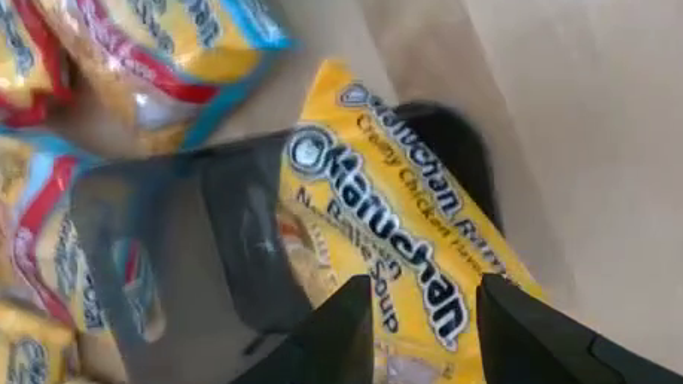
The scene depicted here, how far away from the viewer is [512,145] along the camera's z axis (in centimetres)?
23.4

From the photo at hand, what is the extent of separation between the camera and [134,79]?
0.256 m

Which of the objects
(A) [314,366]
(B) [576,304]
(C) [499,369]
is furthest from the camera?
(B) [576,304]

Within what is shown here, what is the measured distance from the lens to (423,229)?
0.151 metres

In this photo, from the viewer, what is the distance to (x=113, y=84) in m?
0.264

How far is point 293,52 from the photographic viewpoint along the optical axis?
0.268 meters

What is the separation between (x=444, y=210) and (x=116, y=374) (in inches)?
13.37

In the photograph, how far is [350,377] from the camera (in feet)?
0.236

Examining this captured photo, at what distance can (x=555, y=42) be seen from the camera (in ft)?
0.712

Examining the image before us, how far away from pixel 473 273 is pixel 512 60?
12.6 centimetres

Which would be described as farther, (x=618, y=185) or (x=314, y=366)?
(x=618, y=185)

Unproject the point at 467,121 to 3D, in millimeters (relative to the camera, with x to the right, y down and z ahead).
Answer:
(64, -35, 240)

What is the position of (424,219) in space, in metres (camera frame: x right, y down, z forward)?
(0.027, 0.009, 0.153)

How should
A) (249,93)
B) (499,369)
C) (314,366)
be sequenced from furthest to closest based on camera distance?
(249,93) → (499,369) → (314,366)

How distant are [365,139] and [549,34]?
0.375 ft

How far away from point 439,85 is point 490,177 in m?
0.053

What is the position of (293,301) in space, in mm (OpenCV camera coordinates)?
(-29, 68, 301)

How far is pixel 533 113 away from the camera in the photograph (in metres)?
0.228

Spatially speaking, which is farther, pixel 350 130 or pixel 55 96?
pixel 55 96

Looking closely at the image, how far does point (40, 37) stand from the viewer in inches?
10.98

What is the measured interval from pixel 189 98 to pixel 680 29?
229mm

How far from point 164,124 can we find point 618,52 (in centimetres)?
22.6

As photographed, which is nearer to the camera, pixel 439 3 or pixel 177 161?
pixel 439 3
